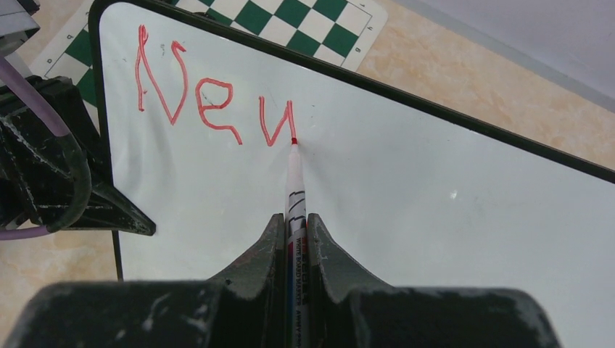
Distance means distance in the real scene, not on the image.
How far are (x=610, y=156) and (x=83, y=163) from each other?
58.7 cm

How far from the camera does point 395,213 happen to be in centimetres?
19.4

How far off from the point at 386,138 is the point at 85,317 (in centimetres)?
15.3

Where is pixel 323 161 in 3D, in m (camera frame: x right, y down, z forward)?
(0.009, -0.009, 0.182)

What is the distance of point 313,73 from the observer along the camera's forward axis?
155 mm

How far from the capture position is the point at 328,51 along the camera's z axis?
15.80 inches

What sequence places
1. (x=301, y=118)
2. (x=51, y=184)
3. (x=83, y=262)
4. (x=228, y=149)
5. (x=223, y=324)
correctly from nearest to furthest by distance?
(x=223, y=324)
(x=301, y=118)
(x=228, y=149)
(x=51, y=184)
(x=83, y=262)

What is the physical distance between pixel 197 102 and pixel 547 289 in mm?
252

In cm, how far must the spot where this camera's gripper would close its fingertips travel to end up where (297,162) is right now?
3.3

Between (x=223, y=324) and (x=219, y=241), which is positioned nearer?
(x=223, y=324)

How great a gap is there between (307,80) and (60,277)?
1.192ft

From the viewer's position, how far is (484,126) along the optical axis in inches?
6.05

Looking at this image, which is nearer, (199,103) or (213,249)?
(199,103)

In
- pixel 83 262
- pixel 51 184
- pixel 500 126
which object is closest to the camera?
pixel 51 184

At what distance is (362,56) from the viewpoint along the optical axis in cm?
40.5

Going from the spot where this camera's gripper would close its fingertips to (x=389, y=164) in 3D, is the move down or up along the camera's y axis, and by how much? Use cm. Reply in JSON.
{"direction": "up", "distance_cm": 2.7}

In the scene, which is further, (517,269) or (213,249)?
(213,249)

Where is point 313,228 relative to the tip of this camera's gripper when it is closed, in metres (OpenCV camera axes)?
(0.006, -0.002, -0.035)

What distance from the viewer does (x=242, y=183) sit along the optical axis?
205 mm

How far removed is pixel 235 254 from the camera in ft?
0.836

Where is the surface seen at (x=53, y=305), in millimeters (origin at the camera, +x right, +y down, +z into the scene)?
(-27, 14, 33)

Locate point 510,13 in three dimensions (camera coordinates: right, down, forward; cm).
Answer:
(25.9, -20.8, 39.6)

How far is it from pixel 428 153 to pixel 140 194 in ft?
0.662

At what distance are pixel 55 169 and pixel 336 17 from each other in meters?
0.353

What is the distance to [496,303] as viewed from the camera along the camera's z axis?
0.033 meters

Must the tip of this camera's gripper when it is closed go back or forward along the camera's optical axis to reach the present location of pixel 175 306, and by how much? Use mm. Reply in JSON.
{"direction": "back", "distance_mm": 117}

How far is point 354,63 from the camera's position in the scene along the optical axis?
1.320 feet
